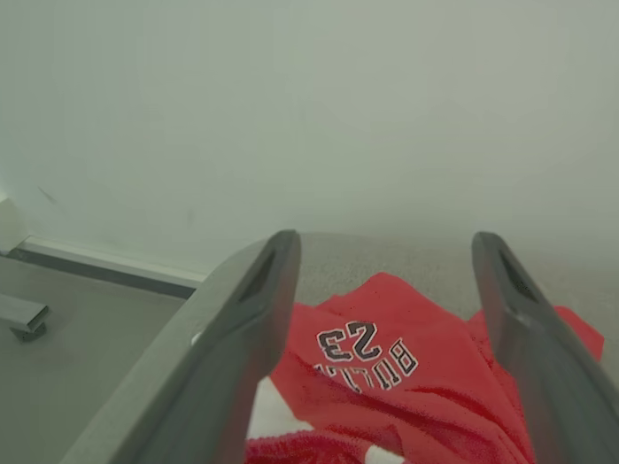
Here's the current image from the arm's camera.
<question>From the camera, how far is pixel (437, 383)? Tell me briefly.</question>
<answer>Roughly 21.1 centimeters.</answer>
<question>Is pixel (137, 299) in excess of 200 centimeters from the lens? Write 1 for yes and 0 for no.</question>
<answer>0</answer>
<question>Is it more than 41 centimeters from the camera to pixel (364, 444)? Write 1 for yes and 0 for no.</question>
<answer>0</answer>
